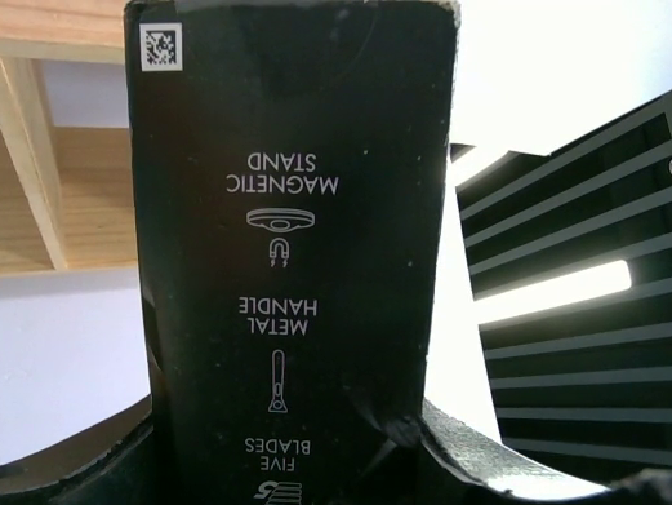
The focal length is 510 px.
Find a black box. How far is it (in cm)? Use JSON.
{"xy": [290, 123], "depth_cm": 8.2}
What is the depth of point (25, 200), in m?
0.621
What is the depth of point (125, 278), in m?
0.762
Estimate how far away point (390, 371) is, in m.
0.092
